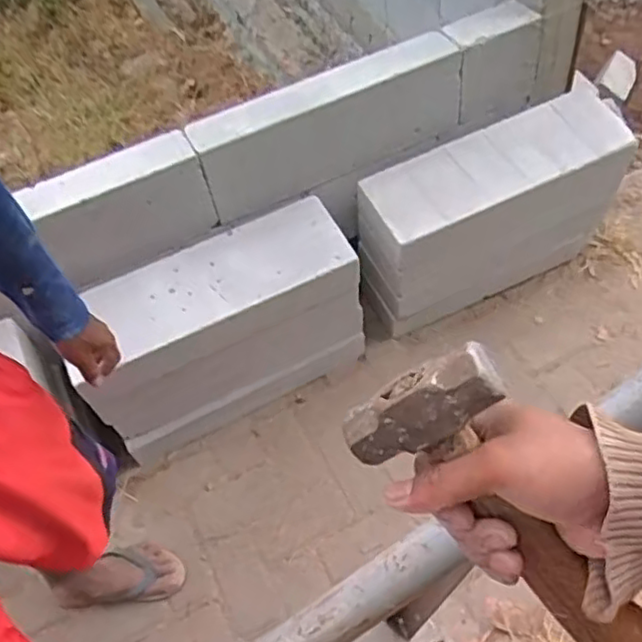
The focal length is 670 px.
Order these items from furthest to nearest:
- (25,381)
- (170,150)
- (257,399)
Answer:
(257,399) → (170,150) → (25,381)

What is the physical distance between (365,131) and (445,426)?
3.815 feet

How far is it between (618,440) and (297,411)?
1273mm

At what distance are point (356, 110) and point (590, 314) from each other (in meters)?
0.759

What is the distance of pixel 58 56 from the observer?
98.80 inches

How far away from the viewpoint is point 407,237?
133.8cm

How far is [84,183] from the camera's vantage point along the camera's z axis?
1.241 meters

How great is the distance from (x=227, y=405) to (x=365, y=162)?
2.057ft

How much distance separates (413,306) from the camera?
1.541m

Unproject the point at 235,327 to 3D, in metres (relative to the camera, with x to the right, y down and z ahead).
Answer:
(-0.168, 0.013, 1.325)

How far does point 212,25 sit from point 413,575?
2567 mm

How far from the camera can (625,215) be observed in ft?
5.868

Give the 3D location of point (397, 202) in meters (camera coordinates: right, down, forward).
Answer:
(0.154, -0.238, 1.352)

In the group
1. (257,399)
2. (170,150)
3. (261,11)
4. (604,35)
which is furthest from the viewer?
(261,11)

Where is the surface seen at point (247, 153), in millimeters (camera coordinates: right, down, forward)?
(-143, -327, 1312)

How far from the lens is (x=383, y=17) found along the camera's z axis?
2061 mm

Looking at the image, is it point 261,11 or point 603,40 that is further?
point 261,11

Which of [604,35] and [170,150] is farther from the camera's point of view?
[604,35]

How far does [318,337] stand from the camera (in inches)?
57.93

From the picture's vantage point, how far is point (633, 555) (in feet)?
1.075

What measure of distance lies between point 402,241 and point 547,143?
1.247 feet

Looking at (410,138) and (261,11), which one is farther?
(261,11)

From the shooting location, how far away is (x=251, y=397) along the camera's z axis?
5.129 feet
